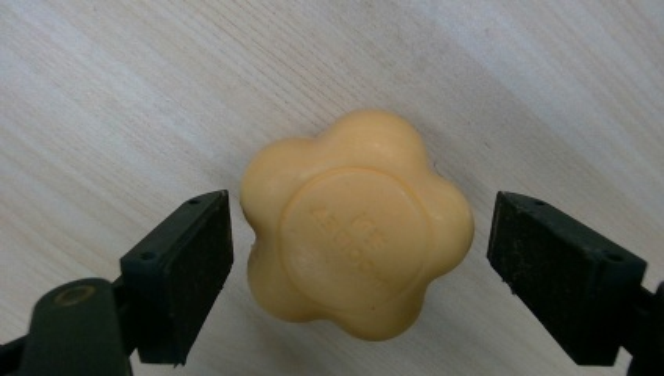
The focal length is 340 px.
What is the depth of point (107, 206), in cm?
12.0
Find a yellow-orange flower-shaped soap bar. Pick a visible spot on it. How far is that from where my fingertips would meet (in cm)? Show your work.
Where the fingertips would meet: at (358, 214), depth ≈ 11.2 cm
Yellow-orange flower-shaped soap bar: at (356, 224), depth ≈ 8.5 cm
Forward = object depth - fingertip depth = 8.5 - 11.2 = -2.7 cm
Right of the fingertips ≈ -0.3 cm
Down from the fingertips ≈ 0.1 cm
Distance = sqrt(forward^2 + right^2 + down^2) = sqrt((-2.7)^2 + (-0.3)^2 + 0.1^2) = 2.7 cm
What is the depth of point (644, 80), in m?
0.11
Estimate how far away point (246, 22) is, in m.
0.11
